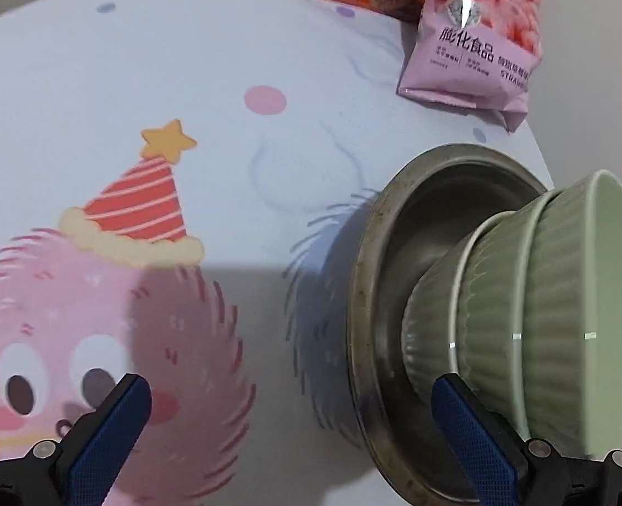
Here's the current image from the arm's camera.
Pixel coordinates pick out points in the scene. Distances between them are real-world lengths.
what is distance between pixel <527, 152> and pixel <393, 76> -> Roughly 5.9in.
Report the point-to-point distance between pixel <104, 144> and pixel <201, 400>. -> Roughly 5.5in.
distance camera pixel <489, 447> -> Roughly 2.7in.
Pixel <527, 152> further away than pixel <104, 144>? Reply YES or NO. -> YES.
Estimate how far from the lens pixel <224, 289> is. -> Roughly 6.0in.
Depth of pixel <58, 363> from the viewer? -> Roughly 4.7in.
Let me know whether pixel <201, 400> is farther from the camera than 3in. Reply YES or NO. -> YES.
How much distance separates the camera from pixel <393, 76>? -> Roughly 9.0in.
